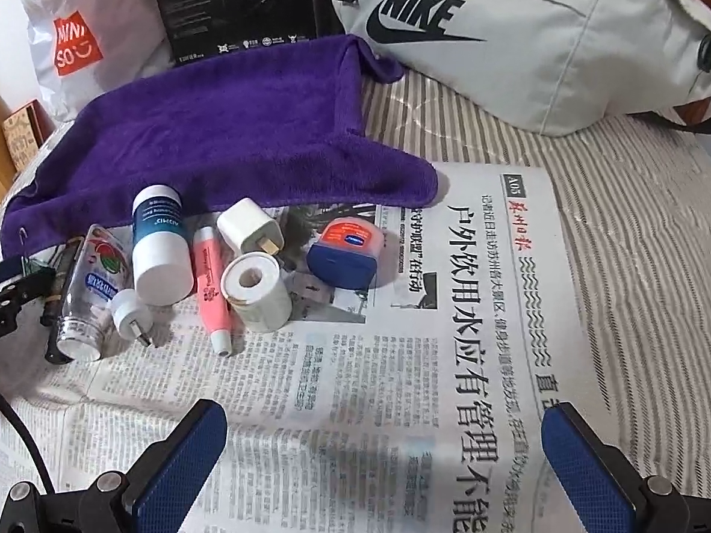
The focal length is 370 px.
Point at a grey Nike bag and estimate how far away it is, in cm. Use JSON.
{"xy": [515, 3], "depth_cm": 19.5}
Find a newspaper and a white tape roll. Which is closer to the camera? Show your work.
Newspaper: pixel (381, 514), depth ≈ 13.3 cm
White tape roll: pixel (251, 283), depth ≈ 17.6 cm
Comparison: 13.3 < 17.6
Closer to the camera: newspaper
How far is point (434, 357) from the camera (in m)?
0.17
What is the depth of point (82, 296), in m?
0.16
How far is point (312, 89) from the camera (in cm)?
30.6
